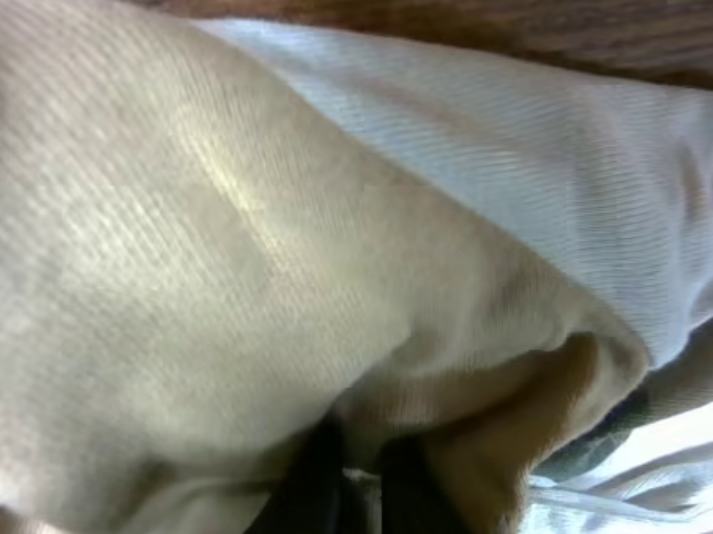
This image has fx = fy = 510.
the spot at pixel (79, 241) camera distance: 7.2 centimetres
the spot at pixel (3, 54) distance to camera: 6.5 centimetres
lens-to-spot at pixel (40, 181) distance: 6.9 centimetres
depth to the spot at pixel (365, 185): 8.2 centimetres
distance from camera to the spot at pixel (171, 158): 7.3 centimetres
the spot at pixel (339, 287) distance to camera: 8.4 centimetres
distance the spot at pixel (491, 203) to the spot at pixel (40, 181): 7.0 centimetres
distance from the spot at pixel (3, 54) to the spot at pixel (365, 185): 5.1 centimetres
